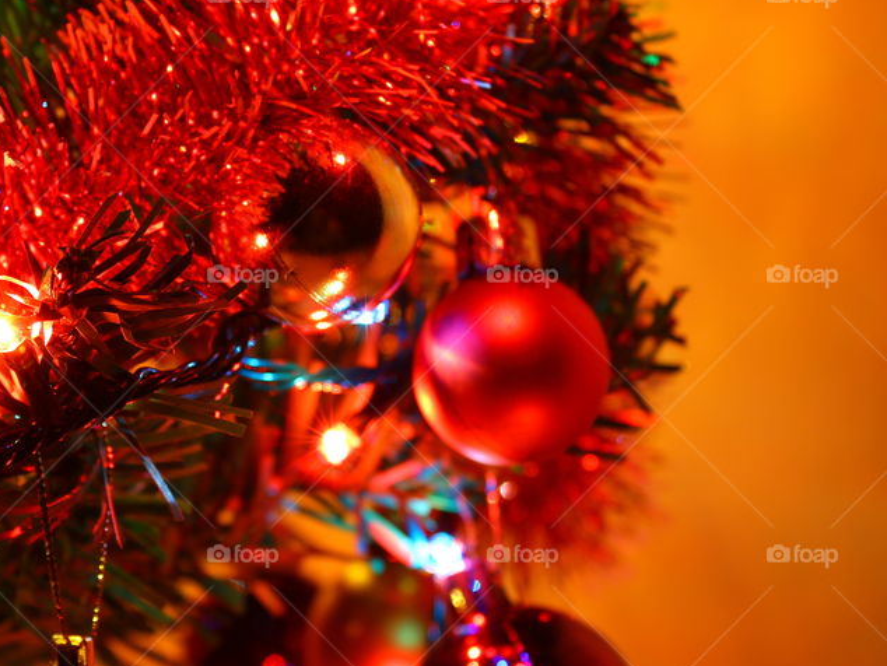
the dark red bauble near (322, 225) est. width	4cm
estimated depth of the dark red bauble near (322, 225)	34cm
